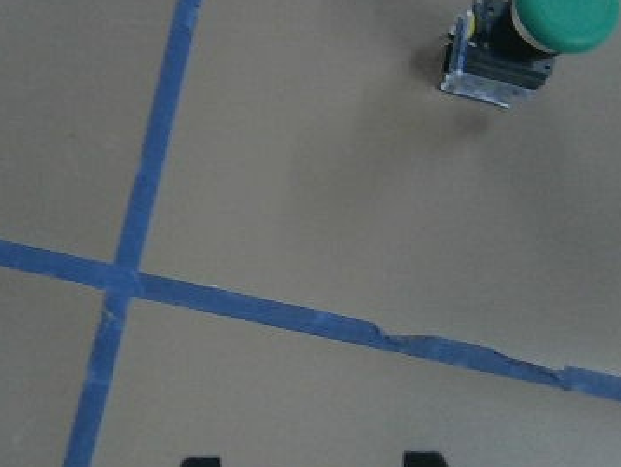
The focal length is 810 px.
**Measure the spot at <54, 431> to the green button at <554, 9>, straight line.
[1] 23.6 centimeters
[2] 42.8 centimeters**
[1] 23.6 centimeters

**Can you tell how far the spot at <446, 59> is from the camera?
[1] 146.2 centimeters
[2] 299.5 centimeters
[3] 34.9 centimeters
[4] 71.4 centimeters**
[3] 34.9 centimeters

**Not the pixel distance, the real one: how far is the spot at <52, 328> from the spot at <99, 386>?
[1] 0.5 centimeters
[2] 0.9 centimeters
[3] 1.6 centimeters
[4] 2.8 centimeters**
[4] 2.8 centimeters

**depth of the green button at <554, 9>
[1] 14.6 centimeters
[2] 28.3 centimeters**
[2] 28.3 centimeters

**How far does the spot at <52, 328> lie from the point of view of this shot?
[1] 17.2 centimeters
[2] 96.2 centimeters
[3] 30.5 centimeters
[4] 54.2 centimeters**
[3] 30.5 centimeters

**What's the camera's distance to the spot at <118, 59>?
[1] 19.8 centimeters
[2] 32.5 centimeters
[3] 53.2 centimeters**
[2] 32.5 centimeters

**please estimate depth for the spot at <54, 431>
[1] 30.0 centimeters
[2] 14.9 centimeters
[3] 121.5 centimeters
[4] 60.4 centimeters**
[1] 30.0 centimeters

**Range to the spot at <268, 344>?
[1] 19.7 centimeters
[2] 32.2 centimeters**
[2] 32.2 centimeters

